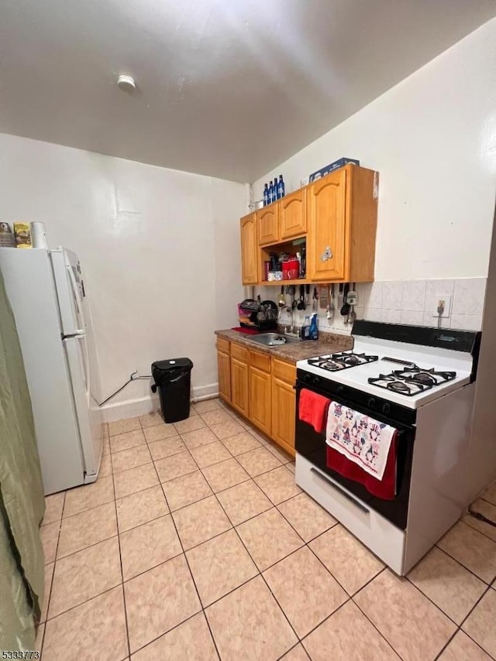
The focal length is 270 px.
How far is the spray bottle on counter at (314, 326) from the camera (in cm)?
242.6
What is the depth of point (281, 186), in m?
2.50
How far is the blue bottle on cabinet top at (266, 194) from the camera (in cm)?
270.6
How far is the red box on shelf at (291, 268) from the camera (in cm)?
246.1
